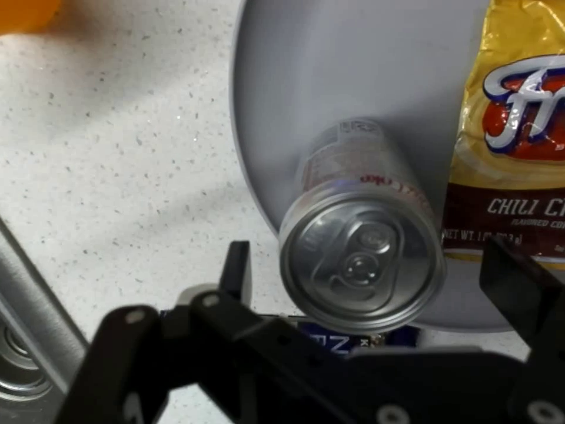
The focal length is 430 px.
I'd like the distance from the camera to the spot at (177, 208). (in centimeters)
25.7
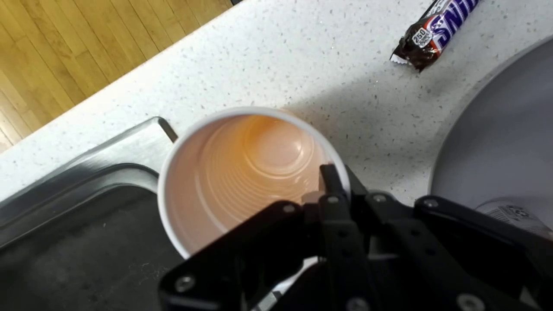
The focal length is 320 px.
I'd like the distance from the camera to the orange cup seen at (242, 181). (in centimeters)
23.5
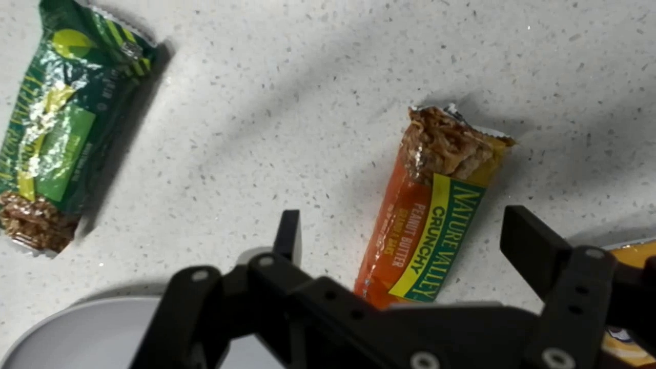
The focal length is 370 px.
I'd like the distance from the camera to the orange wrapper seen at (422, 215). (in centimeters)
17.4
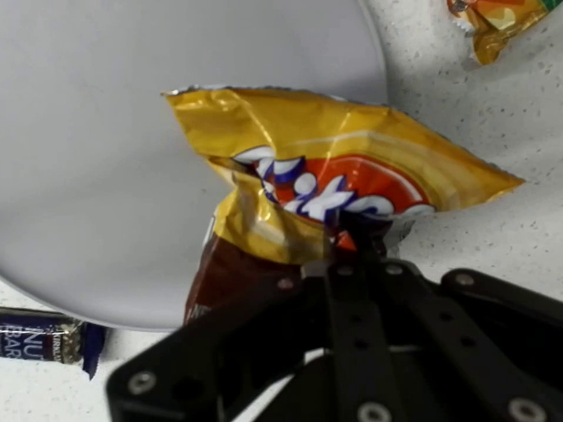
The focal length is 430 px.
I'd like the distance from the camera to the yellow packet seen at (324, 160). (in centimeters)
13.8
